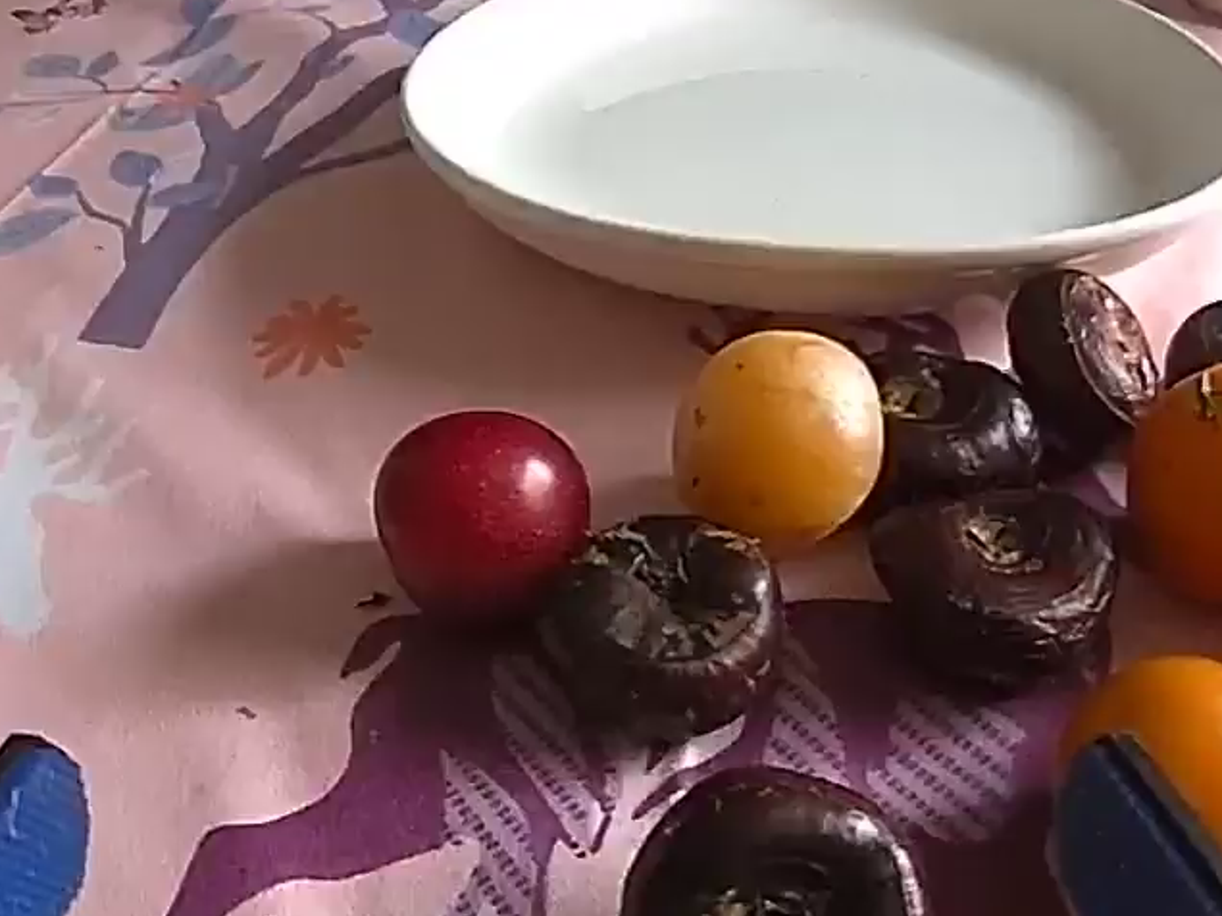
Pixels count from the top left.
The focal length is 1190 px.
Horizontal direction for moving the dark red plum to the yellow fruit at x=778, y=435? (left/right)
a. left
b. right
b

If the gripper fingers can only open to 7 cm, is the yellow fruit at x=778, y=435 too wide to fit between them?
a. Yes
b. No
b

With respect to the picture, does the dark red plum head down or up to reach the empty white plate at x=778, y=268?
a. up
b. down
a

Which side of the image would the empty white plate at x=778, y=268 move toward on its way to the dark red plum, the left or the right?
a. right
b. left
b

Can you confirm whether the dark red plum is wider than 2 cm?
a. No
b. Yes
b

